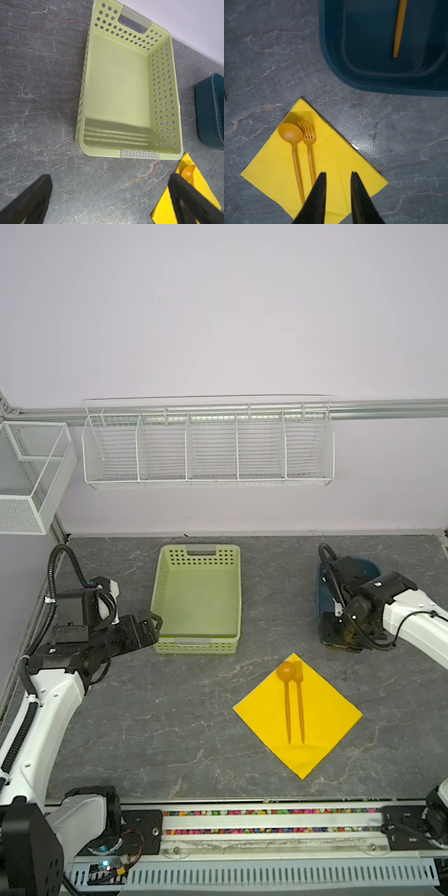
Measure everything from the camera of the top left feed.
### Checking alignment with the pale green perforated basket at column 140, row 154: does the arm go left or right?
right

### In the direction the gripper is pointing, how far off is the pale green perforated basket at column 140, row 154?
92 mm

